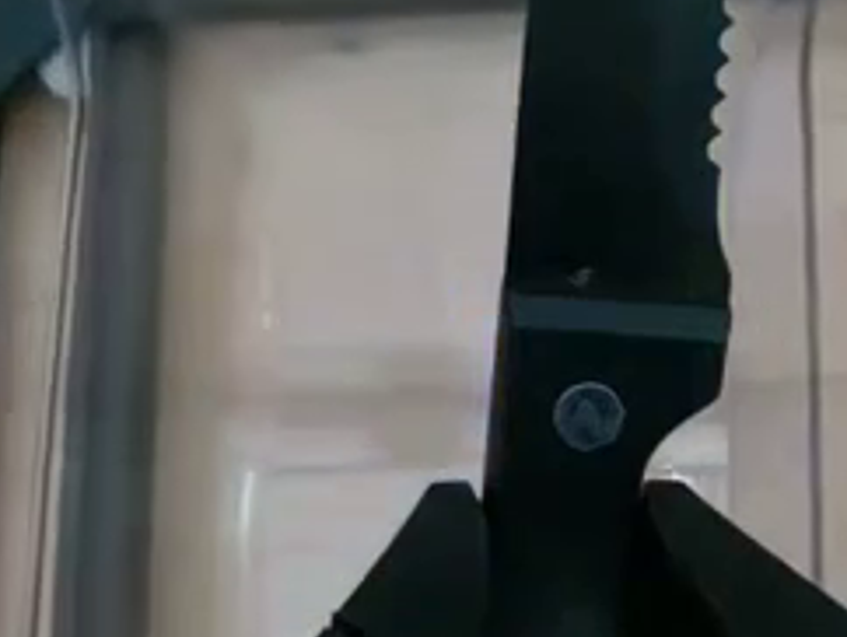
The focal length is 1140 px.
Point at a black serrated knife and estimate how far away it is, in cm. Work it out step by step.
Pixel: (614, 274)
Endpoints: (507, 304), (727, 322)
Size in pixels = sqrt((727 - 507)^2 + (322 - 304)^2) = 221 px
Actual size ≈ 1.8 cm
Distance from the camera = focal length * actual size / size in pixels = 1140 * 1.8 / 221 = 9.3 cm
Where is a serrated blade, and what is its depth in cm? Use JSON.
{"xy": [614, 180], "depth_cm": 9.5}
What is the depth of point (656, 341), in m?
0.094
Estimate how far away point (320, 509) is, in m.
0.322
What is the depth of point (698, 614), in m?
0.077
